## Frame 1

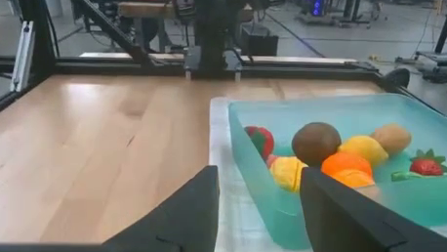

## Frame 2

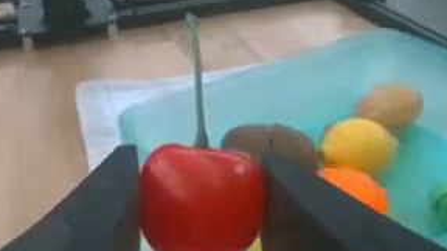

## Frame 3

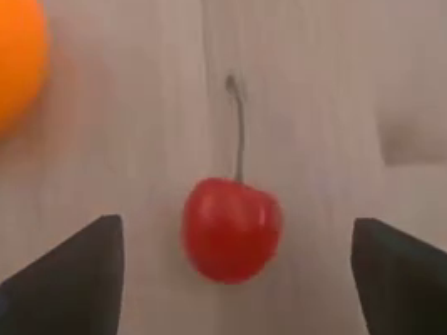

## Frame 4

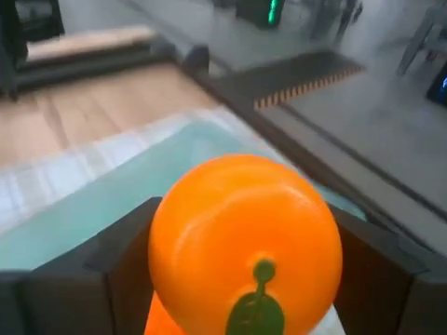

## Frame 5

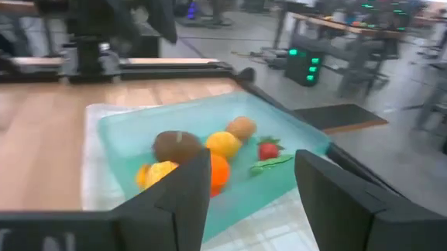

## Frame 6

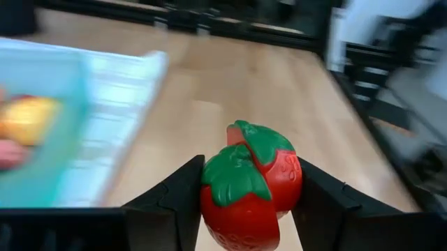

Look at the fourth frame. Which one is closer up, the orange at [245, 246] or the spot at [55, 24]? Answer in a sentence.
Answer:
That would be the orange at [245, 246].
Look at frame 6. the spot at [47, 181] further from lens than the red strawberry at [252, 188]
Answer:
Yes
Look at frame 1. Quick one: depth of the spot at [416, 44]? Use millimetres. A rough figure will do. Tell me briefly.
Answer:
Close to 4136 mm.
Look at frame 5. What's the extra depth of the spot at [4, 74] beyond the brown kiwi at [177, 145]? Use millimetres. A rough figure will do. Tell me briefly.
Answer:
185 mm farther.
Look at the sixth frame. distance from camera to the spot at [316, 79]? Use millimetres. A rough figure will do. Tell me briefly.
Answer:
Maybe 480 mm.
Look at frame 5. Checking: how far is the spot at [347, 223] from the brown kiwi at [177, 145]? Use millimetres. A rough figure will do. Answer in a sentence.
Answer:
That's roughly 275 mm.
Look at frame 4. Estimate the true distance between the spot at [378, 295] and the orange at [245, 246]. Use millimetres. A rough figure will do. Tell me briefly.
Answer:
Close to 33 mm.
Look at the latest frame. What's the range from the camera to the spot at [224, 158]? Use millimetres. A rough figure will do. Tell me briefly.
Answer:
84 mm or so.
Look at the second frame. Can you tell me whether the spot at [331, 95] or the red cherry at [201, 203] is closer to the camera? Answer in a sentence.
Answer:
The red cherry at [201, 203] is in front.
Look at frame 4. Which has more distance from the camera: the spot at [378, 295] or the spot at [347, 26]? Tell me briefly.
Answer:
The spot at [347, 26].
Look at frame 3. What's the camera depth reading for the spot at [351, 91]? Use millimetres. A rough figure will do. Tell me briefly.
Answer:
Close to 152 mm.
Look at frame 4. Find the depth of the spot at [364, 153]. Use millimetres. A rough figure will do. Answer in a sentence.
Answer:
I'd estimate 1780 mm.
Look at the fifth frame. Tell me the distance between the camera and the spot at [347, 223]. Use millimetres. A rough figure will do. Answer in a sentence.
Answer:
It's about 68 mm away.
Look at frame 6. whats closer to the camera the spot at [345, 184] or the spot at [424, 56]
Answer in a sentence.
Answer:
The nearer one is the spot at [345, 184].
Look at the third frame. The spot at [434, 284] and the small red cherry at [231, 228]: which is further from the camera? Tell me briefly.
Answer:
Looks like the small red cherry at [231, 228].
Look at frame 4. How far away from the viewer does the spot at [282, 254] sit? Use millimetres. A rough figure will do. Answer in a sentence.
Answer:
I'd estimate 68 mm.
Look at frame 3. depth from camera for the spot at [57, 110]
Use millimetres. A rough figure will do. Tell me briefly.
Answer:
146 mm.
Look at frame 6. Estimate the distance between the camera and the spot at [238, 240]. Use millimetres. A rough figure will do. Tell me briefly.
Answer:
Close to 73 mm.
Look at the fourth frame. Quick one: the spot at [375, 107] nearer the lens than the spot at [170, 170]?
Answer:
No
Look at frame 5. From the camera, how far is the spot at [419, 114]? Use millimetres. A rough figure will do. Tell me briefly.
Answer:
Roughly 2661 mm from the viewpoint.
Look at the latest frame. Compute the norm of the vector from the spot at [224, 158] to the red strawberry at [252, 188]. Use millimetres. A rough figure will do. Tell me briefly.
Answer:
Straight line: 17 mm.
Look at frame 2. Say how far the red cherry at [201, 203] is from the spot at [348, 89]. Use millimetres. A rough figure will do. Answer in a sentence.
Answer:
It comes to 371 mm.
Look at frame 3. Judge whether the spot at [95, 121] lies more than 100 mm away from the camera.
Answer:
Yes
